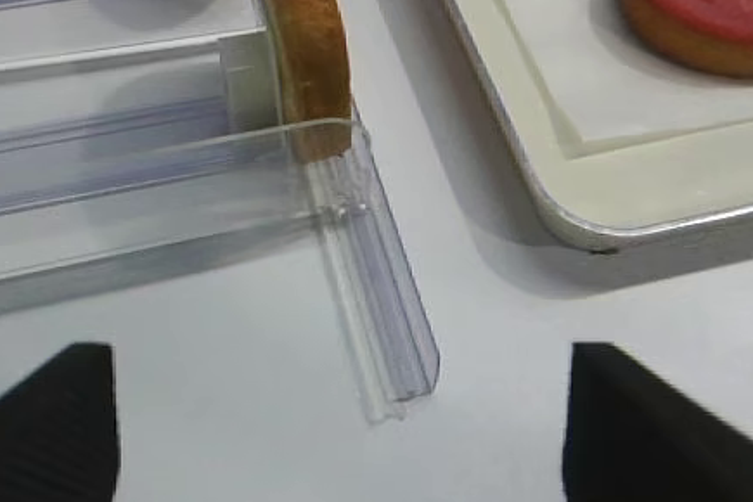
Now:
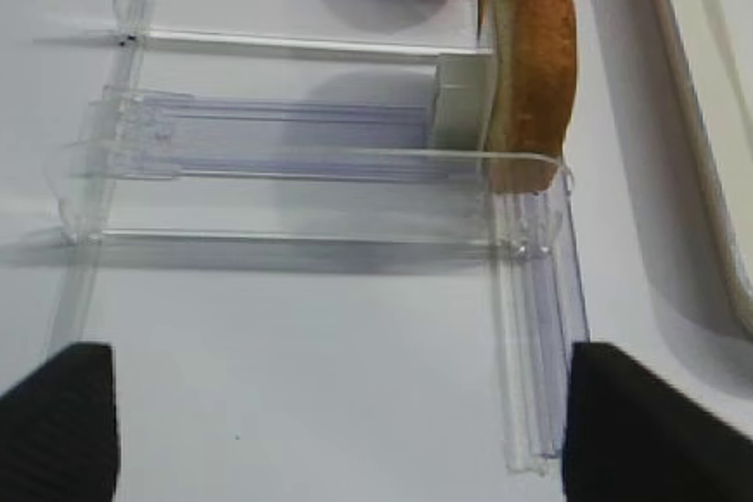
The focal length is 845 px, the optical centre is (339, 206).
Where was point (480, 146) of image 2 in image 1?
[279, 120]
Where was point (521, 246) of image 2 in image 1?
[341, 208]
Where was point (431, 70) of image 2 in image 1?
[216, 56]
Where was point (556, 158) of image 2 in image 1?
[347, 117]
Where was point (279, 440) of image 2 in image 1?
[141, 459]
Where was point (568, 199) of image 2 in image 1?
[371, 153]
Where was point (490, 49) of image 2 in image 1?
[264, 25]
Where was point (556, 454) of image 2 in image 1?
[411, 396]
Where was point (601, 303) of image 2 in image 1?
[425, 244]
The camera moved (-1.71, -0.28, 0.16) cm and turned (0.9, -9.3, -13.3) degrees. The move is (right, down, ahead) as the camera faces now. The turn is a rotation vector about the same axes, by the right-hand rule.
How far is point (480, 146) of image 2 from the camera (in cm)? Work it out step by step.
Same point in image 1: (279, 120)
Lens distortion: small
With the camera's turn undone = (279, 120) rotated by (-0.9, 9.3, 13.3) degrees = (435, 137)
Disparity in x = 435 - 480 = -45 px
Pixels from centre = 435 - 339 = 96 px
Depth = (focal length * move right - pixels from centre * move ahead) / disparity = (845 * (-1.71) - 96 * 0.16) / (-45) = (-1444.95 - 15.36) / (-45) = -1460.31 / (-45) = 32.5 cm
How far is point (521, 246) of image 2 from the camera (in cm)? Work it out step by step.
Same point in image 1: (341, 208)
Lens distortion: small
With the camera's turn undone = (341, 208) rotated by (-0.9, 9.3, 13.3) degrees = (476, 238)
Disparity in x = 476 - 521 = -45 px
Pixels from centre = 476 - 339 = 137 px
Depth = (focal length * move right - pixels from centre * move ahead) / disparity = (845 * (-1.71) - 137 * 0.16) / (-45) = (-1444.95 - 21.92) / (-45) = -1466.87 / (-45) = 32.6 cm
